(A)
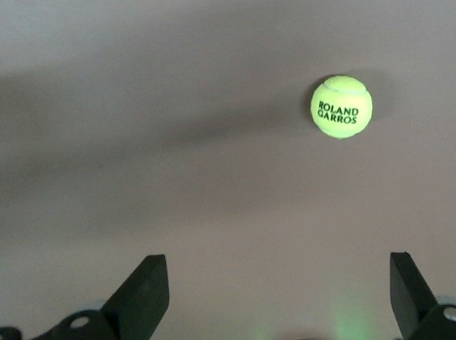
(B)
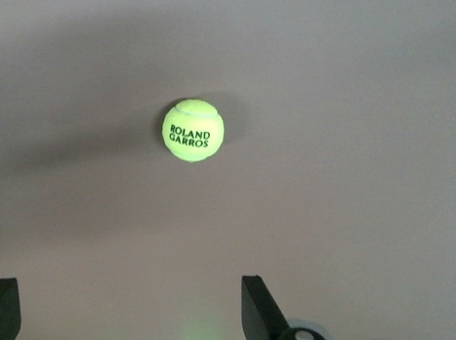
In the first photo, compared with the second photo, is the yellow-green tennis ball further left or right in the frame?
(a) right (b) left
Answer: a
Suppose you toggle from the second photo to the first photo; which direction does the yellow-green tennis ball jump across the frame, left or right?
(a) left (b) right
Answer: b
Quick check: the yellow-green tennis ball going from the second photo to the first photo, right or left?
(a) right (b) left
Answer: a
